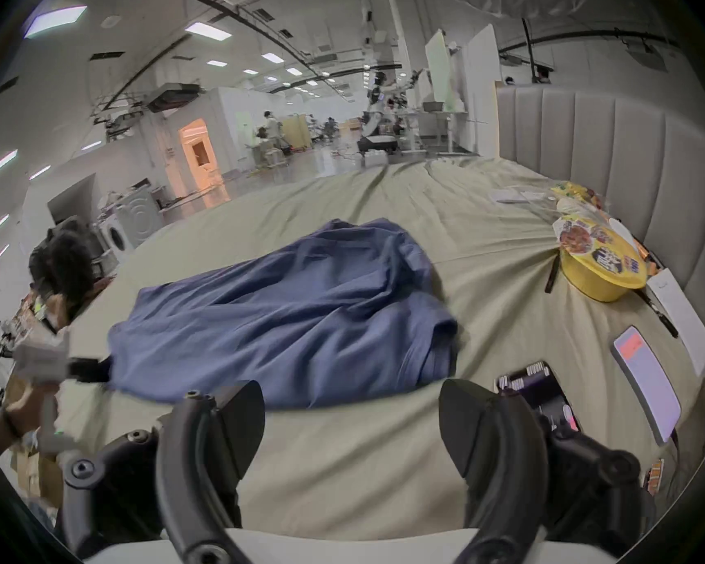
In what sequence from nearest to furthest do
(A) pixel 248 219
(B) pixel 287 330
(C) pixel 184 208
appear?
(B) pixel 287 330
(A) pixel 248 219
(C) pixel 184 208

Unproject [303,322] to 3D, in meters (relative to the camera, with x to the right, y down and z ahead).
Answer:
(-0.060, 0.049, 0.278)

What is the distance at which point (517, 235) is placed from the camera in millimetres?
355

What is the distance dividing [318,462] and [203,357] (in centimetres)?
21.4

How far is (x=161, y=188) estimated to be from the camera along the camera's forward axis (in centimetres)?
514.8

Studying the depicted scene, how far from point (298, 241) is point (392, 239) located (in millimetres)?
162

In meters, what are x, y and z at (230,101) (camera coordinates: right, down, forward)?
(-3.588, -5.299, 4.813)

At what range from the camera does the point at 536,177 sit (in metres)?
0.56

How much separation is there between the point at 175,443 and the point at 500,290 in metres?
0.34

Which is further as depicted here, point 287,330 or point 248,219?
point 248,219

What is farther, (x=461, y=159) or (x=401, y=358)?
(x=461, y=159)

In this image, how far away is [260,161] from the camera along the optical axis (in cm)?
560.2

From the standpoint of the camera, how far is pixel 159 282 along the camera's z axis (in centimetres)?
48.8

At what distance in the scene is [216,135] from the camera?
16.948 feet

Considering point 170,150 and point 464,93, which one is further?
point 170,150

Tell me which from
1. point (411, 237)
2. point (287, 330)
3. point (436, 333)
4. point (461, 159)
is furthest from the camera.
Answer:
point (461, 159)

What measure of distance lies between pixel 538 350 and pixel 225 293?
453 millimetres

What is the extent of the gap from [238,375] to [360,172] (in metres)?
0.85

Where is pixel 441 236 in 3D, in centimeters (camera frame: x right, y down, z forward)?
(16.1, -8.2, 39.4)

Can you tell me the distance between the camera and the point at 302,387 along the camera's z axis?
0.21 meters

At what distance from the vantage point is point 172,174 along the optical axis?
5.22m

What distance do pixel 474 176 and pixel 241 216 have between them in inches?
31.38

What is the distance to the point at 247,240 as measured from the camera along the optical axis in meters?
0.55
